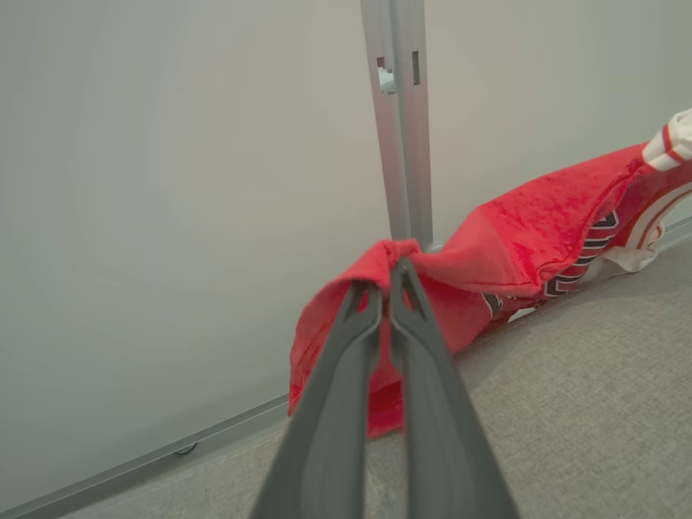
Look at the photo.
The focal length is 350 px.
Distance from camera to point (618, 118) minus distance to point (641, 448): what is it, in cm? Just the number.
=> 33.0
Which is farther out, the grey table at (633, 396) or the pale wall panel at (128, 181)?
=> pale wall panel
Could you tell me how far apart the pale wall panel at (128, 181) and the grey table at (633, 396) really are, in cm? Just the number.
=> 41.9
